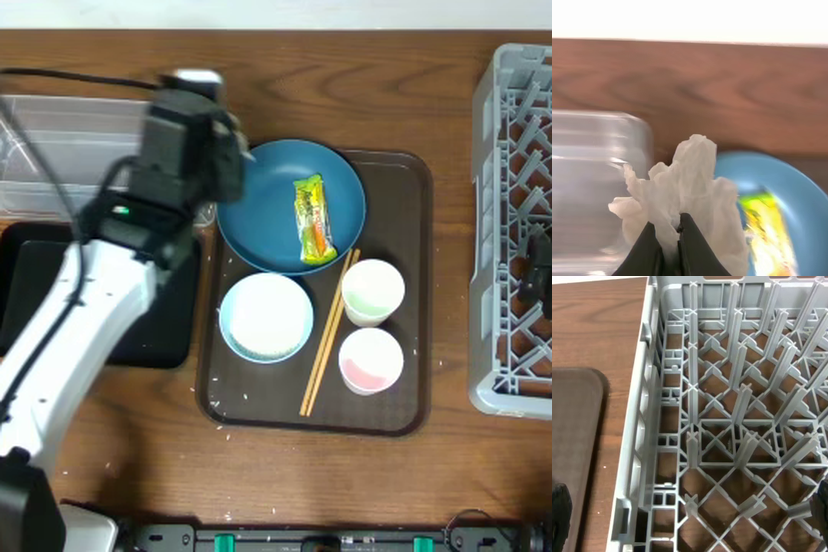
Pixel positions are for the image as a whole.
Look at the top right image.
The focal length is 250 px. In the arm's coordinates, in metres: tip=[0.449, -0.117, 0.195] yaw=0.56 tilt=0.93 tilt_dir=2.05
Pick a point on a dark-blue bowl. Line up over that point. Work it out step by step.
Dark-blue bowl: pixel (819, 222)
Going straight down, the gripper lands at: (645, 251)
Error right in the picture ≈ 0.192 m
Error up in the picture ≈ 0.030 m
Picture right, in the arm's axes = (cos(yaw), sin(yaw)) = (cos(0.56), sin(0.56)) = (0.847, 0.531)
Picture up, in the arm's axes = (-sin(yaw), cos(yaw)) = (-0.531, 0.847)
Move = error right × picture right + error up × picture up = 0.192 × (0.847, 0.531) + 0.030 × (-0.531, 0.847) = (0.147, 0.127) m
New position = tip + move = (0.449, -0.117) + (0.147, 0.127) = (0.596, 0.010) m
Length of the move = √(0.147² + 0.127²) = 0.194 m
Already lined up (within 0.02 m)? 0.194 ≥ 0.02, so no
